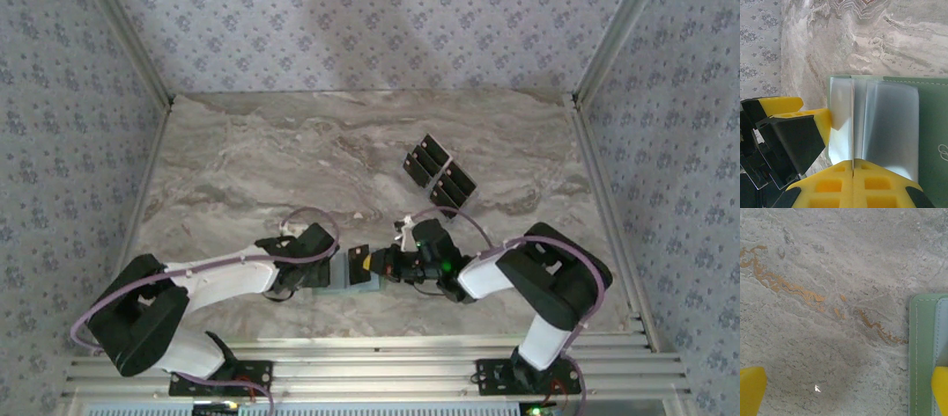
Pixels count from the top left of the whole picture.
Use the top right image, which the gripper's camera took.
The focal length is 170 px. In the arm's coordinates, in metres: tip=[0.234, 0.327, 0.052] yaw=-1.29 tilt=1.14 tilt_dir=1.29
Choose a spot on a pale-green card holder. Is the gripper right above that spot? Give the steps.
Pale-green card holder: at (946, 130)
Where the gripper would land: (892, 160)
Gap right in the image ≈ 0.033 m
Gap up in the image ≈ 0.021 m
Image right, in the arm's axes = (cos(yaw), sin(yaw)) = (cos(-1.29), sin(-1.29)) = (0.277, -0.961)
Image up, in the arm's axes = (-sin(yaw), cos(yaw)) = (0.961, 0.277)
Move = gap right · image right + gap up · image up = 0.033 · (0.277, -0.961) + 0.021 · (0.961, 0.277) = (0.029, -0.026) m
New position = tip + move = (0.234, 0.327) + (0.029, -0.026) = (0.263, 0.301) m
Length of the move = √(0.029² + (-0.026)²) = 0.039 m
Lined up (within 0.02 m)? 0.039 ≥ 0.02, so no
